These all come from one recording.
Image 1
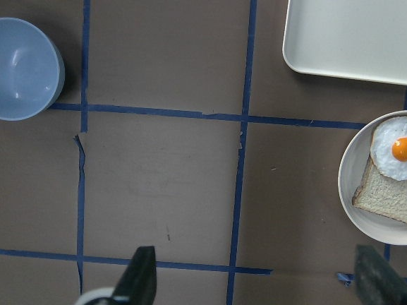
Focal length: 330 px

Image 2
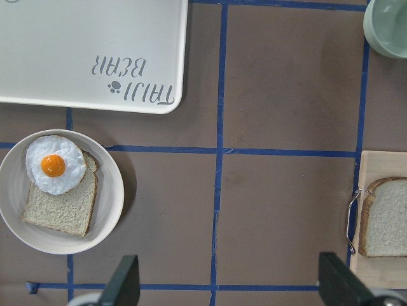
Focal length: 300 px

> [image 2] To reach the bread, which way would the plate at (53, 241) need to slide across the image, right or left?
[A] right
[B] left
A
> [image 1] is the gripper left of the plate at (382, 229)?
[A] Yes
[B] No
A
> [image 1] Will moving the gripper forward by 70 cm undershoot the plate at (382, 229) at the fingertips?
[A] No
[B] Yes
A
